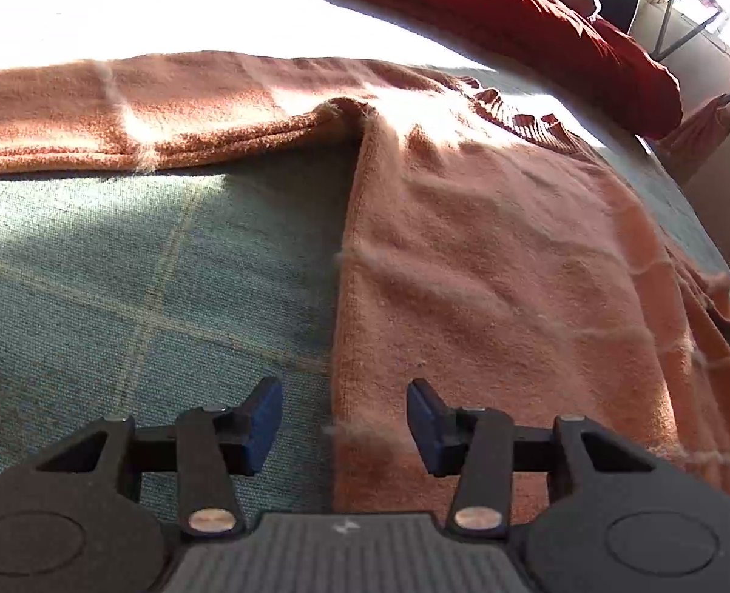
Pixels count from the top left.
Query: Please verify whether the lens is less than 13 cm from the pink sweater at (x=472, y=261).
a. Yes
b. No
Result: b
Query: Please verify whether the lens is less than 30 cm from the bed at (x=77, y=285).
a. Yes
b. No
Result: a
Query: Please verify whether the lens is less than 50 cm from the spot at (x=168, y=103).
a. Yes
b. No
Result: a
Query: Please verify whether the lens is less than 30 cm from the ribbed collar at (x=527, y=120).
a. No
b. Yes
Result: a
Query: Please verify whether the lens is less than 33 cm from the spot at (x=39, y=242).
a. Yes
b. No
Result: a
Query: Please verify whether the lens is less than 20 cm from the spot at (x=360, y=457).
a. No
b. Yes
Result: b
